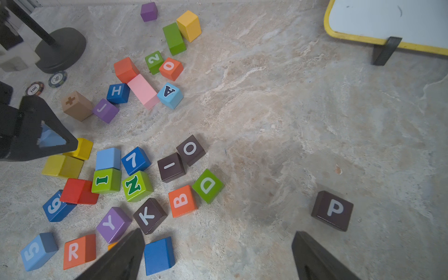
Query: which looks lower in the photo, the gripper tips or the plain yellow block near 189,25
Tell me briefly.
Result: In the photo, the gripper tips appear lower than the plain yellow block near 189,25.
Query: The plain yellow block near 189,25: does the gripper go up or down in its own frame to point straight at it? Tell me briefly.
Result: Shift up.
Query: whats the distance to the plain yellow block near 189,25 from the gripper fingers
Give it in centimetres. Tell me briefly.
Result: The plain yellow block near 189,25 is 32.6cm away.
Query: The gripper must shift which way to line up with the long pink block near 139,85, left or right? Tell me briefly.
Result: The long pink block near 139,85? left.
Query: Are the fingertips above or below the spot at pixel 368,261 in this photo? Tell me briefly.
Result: In the photo, the fingertips are above the spot at pixel 368,261.
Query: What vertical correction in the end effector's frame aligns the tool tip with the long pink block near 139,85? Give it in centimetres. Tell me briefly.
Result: It's 5.8cm up.
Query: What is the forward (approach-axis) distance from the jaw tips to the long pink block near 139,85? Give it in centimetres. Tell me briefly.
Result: I'd say 22.9cm.
